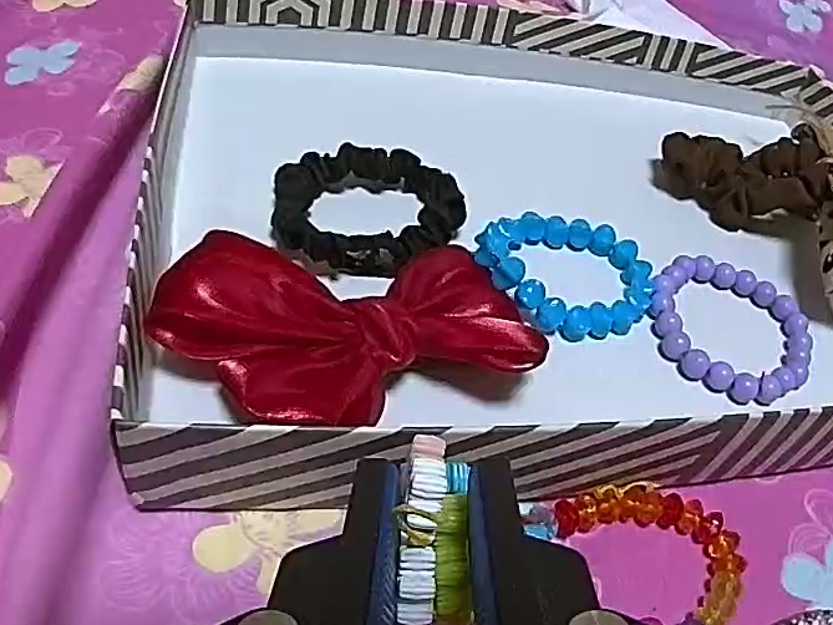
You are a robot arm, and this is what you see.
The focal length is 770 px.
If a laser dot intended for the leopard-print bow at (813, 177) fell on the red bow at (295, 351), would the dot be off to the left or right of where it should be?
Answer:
left
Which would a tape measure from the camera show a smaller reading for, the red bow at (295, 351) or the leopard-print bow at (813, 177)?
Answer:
the red bow
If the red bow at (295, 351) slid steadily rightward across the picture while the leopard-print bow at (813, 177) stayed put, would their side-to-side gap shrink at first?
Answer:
yes
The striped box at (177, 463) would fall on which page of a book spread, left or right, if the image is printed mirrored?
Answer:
right
